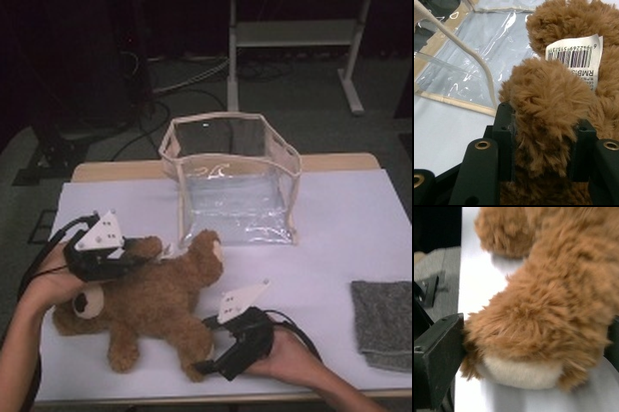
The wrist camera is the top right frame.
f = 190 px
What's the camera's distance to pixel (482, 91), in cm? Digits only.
30.3
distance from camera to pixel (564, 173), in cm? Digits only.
7.8
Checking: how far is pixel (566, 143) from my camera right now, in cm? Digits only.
7.7
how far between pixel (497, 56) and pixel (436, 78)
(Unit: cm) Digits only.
12.2
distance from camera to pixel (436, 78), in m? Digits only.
0.350
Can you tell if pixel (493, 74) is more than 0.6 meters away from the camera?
Nope
